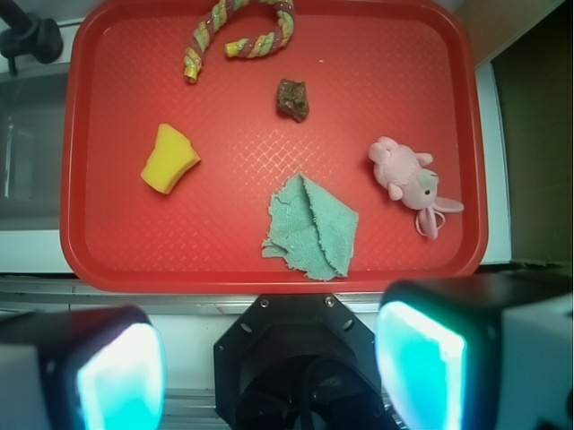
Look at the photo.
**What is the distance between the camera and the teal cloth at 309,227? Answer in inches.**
11.3 inches

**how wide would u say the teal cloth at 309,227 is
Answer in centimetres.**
9.2 centimetres

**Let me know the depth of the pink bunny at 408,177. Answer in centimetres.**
28.0 centimetres

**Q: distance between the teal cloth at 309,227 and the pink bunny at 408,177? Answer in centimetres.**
10.6 centimetres

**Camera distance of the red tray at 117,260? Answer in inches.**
11.7 inches

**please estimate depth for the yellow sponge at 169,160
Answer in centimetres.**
27.0 centimetres

